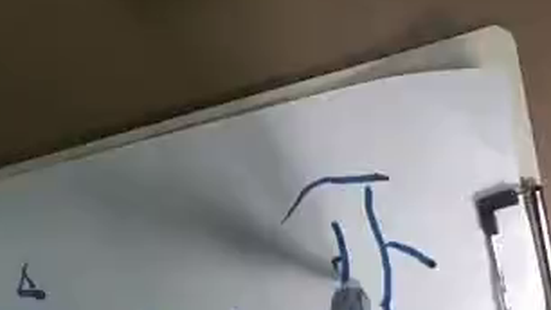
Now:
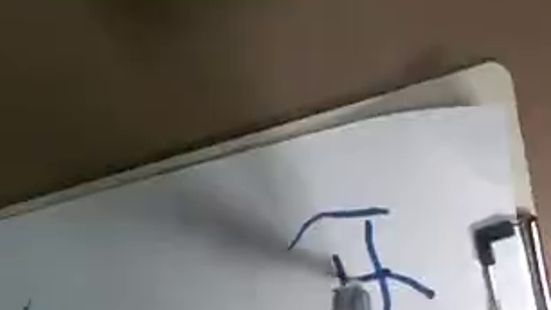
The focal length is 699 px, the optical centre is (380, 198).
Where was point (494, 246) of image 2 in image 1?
[497, 214]
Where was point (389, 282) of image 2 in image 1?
[390, 251]
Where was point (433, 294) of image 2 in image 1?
[434, 265]
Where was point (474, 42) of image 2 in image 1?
[477, 4]
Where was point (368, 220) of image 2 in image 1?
[368, 187]
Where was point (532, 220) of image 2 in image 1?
[536, 190]
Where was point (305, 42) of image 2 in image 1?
[303, 3]
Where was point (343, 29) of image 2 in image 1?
out of view
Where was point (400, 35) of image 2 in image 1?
out of view
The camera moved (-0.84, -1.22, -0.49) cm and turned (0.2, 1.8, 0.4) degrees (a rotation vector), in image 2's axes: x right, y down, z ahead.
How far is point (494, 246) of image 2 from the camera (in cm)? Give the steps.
Match in image 1: (497, 214)
Lens distortion: small
With the camera's turn undone = (497, 214) rotated by (-0.2, -1.8, -0.4) degrees = (475, 216)
Parallax in y = 216 − 246 = -30 px
Pixels from centre = 216 − 198 = 18 px
Depth = (focal length × move down − pixels from centre × move ahead) / parallax = (699 × (-1.22) − 18 × (-0.49)) / (-30) = (-852.78 − (-8.82)) / (-30) = -843.96 / (-30) = 28.1 cm
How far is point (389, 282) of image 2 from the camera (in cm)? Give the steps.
Match in image 1: (390, 251)
Lens distortion: small
With the camera's turn undone = (390, 251) rotated by (-0.2, -1.8, -0.4) degrees = (368, 253)
Parallax in y = 253 − 282 = -29 px
Pixels from centre = 253 − 198 = 55 px
Depth = (focal length × move down − pixels from centre × move ahead) / parallax = (699 × (-1.22) − 55 × (-0.49)) / (-29) = (-852.78 − (-26.95)) / (-29) = -825.83 / (-29) = 28.5 cm
